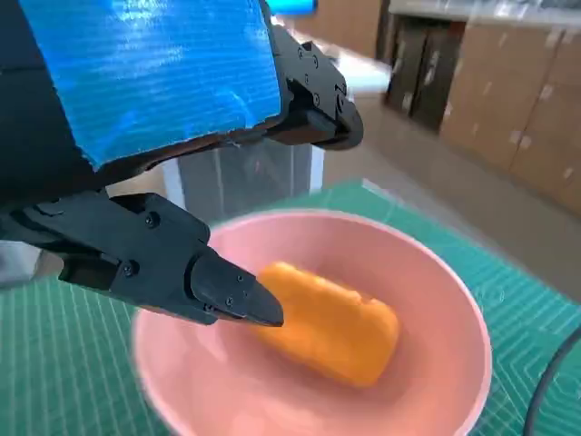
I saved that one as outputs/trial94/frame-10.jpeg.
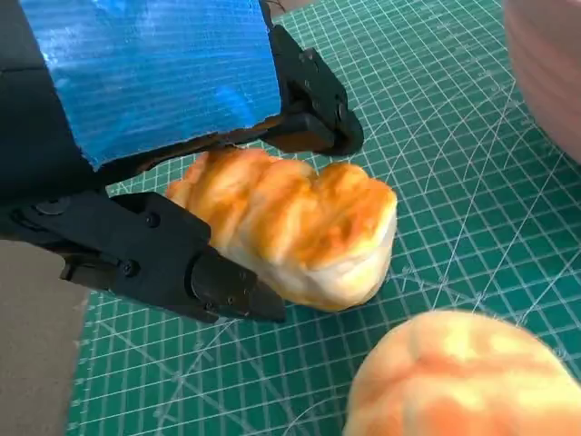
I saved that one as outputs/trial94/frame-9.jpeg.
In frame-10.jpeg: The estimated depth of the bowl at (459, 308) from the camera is twenty-one centimetres.
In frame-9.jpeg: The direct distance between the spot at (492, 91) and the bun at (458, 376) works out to eighteen centimetres.
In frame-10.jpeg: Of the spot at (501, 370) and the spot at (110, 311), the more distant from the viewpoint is the spot at (110, 311).
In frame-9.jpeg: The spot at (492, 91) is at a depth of twenty centimetres.
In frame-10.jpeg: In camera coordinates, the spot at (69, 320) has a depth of thirty-one centimetres.
